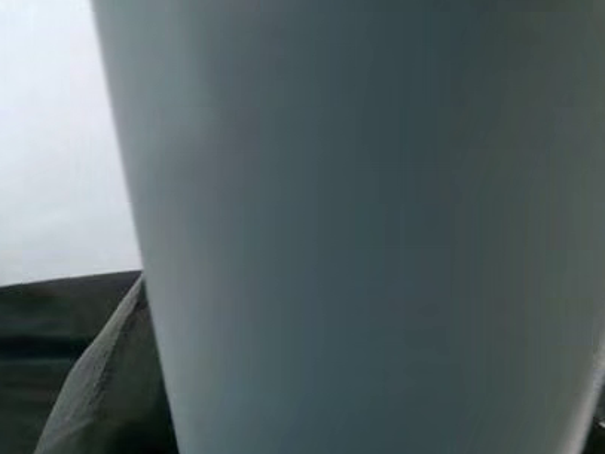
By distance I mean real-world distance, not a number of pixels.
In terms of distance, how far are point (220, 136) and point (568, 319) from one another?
0.042 meters

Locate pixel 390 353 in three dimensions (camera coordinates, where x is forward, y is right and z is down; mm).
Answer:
(62, 9, 12)

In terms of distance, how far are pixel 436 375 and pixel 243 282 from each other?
0.022m

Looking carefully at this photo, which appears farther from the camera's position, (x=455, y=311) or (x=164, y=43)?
(x=164, y=43)

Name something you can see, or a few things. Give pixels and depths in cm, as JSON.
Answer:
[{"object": "leg", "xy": [381, 195], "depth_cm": 5.5}]

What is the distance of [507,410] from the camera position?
2.64 inches

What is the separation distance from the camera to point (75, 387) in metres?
0.069

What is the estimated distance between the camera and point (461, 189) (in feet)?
0.179

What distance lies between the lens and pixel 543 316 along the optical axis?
6.3 centimetres

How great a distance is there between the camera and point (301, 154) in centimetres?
5.8

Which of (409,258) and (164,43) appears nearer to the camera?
(409,258)

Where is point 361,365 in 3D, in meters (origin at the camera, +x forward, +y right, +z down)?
(0.063, 0.006, 0.014)

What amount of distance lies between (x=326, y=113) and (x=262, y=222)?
14 mm

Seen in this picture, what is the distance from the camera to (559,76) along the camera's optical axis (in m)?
0.052

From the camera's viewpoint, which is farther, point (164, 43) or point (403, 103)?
point (164, 43)

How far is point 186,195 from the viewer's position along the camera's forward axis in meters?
0.069

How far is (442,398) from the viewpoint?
0.212 feet

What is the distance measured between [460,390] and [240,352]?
2.3 cm
